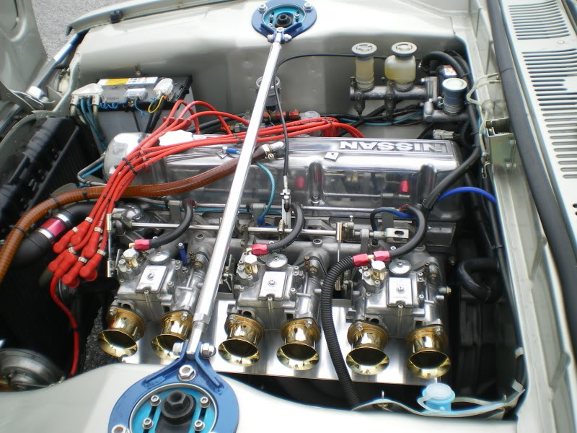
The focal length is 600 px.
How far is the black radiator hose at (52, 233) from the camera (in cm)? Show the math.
Opposite edges: (14, 265), (84, 201)
Physical span ≈ 18.4 cm
Apparent span = √((84 - 14)² + (265 - 201)²) = 95 px
Depth = focal length × physical span / apparent span = 600 × 18.4 / 95 = 116.2 cm
